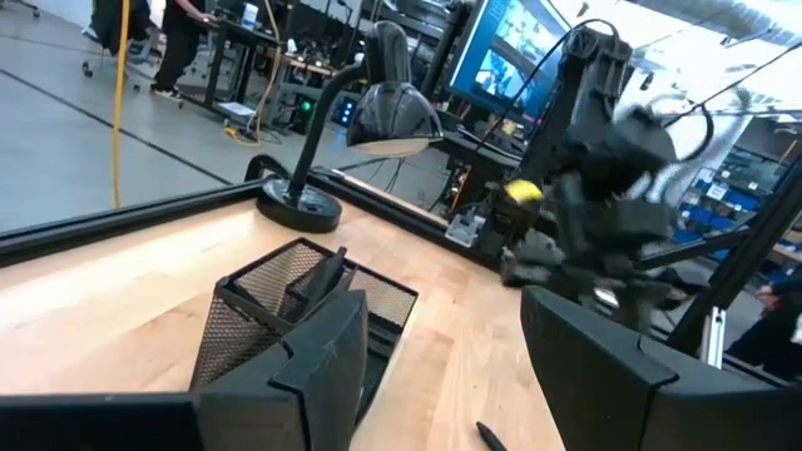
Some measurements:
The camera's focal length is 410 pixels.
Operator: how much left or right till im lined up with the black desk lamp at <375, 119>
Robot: 4.8 cm left.
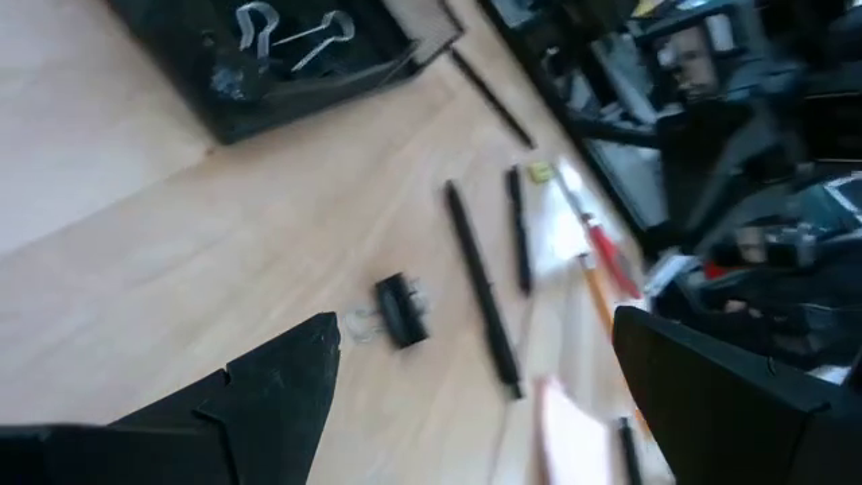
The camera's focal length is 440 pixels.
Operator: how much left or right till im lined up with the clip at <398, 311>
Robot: 2.7 cm left.
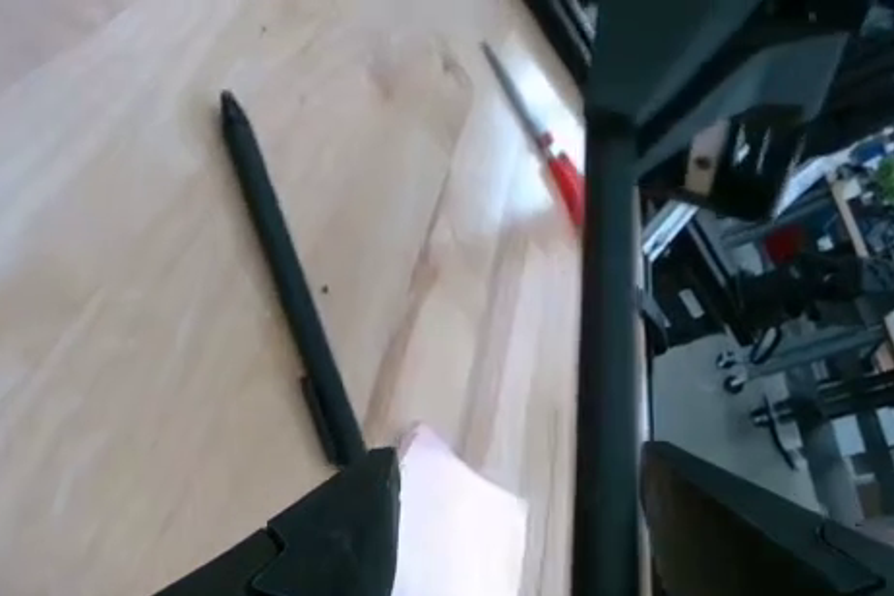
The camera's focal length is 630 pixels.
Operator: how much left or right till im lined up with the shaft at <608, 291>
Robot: 1.4 cm right.
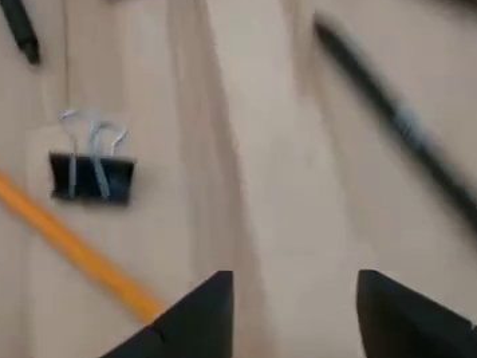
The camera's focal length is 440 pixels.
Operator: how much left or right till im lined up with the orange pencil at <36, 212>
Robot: 10.1 cm left.
